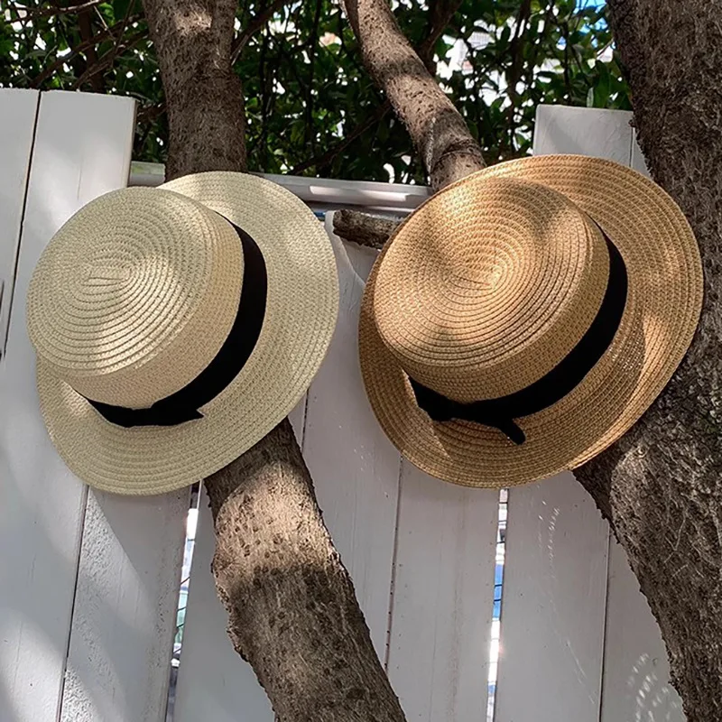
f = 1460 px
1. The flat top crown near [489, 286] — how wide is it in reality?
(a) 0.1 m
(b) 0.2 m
b
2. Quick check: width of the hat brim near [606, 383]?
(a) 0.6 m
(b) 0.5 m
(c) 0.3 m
c
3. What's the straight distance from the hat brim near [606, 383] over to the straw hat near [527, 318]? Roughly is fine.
0.1 m
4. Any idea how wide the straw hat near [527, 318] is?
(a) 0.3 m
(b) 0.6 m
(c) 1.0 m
a
